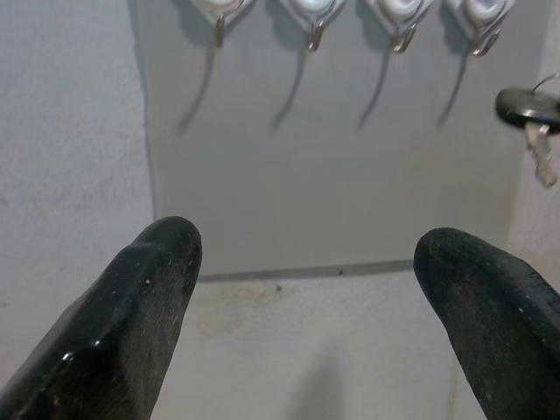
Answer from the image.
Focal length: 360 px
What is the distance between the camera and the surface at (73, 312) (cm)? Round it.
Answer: About 6 cm from the camera.
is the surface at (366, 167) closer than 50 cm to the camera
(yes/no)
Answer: Yes
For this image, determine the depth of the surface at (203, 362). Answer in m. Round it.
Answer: Maybe 0.29 m.
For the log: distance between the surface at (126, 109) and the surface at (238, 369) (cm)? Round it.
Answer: Best guess: 22 cm.
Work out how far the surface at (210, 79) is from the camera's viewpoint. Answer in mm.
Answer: 232 mm from the camera.
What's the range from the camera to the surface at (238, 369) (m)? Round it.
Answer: The camera is 0.30 m from the surface at (238, 369).
